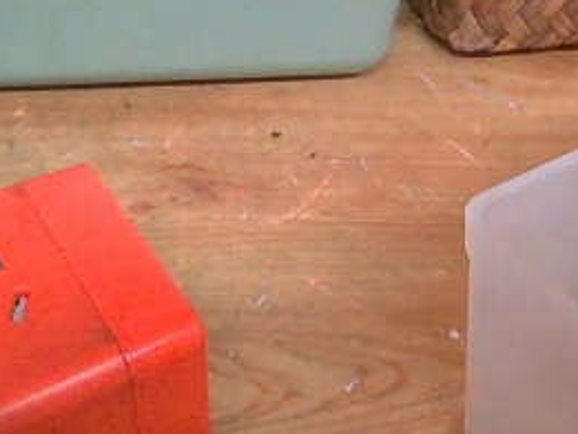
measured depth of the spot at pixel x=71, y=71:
12.1 in
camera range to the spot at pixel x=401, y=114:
12.3 in
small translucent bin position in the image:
x=568, y=357
